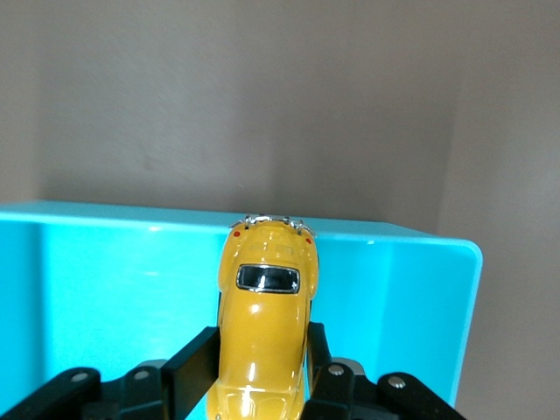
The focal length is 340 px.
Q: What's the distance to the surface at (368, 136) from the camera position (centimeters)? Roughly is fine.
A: 29 cm.
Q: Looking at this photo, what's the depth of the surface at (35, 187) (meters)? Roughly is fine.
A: 0.26 m.
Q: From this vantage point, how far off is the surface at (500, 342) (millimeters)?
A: 341 mm.
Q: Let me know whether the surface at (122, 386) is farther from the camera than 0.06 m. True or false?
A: True.
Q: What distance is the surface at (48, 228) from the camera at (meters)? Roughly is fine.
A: 0.27 m.
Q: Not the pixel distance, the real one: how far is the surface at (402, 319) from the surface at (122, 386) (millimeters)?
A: 244 mm.
